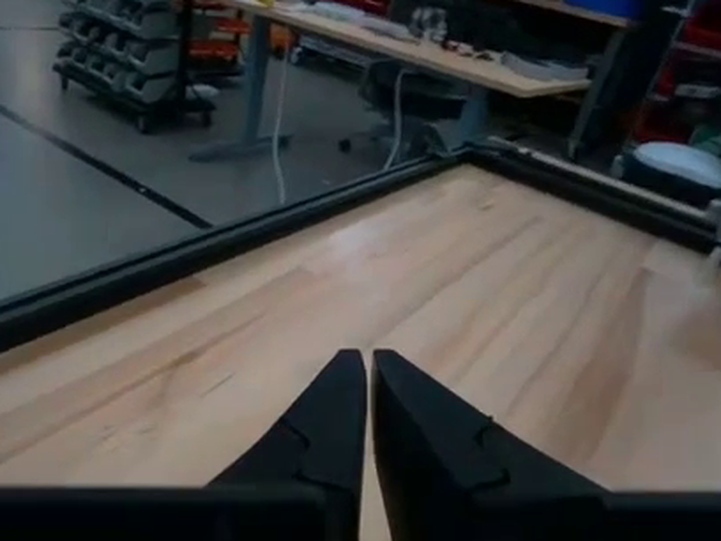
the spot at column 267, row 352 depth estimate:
0.33 m
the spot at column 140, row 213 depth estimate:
2.25 m
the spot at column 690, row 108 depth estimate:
0.53 m
